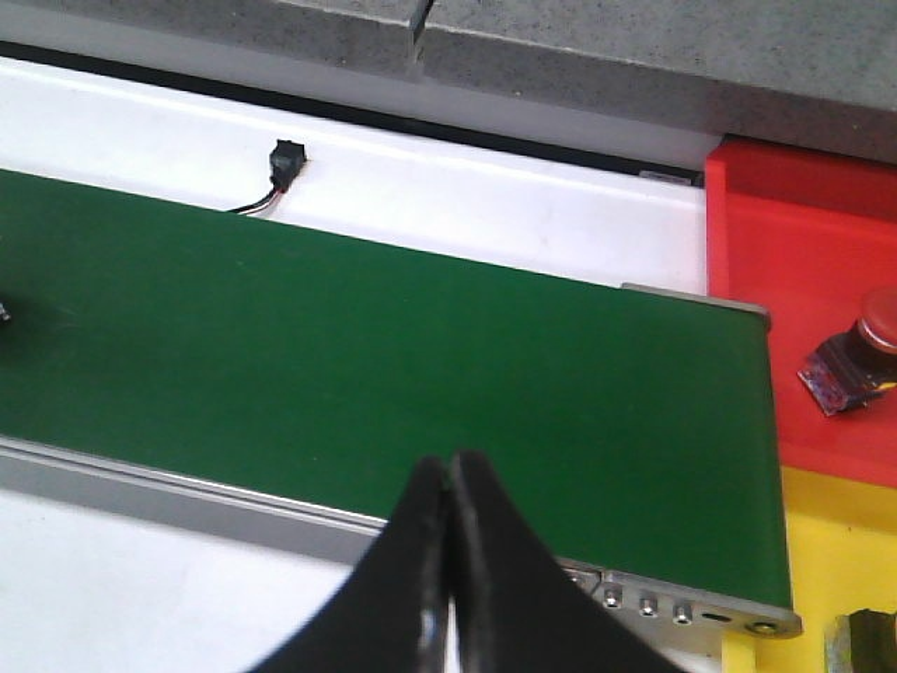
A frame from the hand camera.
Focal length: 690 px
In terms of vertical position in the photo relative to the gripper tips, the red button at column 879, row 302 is further up.
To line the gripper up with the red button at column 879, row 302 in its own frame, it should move 22 cm to the right and 5 cm down.
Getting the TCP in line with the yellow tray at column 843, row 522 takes 20 cm to the right and 16 cm down.
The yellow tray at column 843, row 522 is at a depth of 36 cm.
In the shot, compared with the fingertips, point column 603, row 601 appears lower.
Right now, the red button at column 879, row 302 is 33 cm from the gripper tips.
